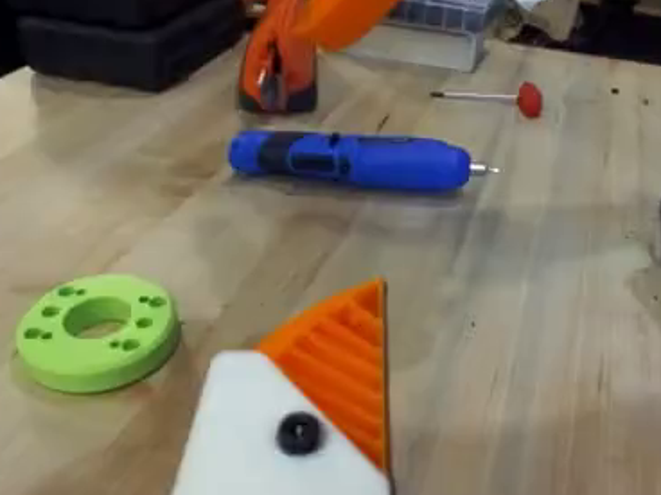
Query: the blue screwdriver, width
Measure in m. No need to be exact. Return JSON.
Result: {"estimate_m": 0.04}
Query: Tell me how long the blue screwdriver is, end to end. Measure in m. No need to be exact. Return JSON.
Result: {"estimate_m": 0.20}
Query: How far back from the lens is the blue screwdriver (m)? No need to be exact. Return JSON.
Result: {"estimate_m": 0.54}
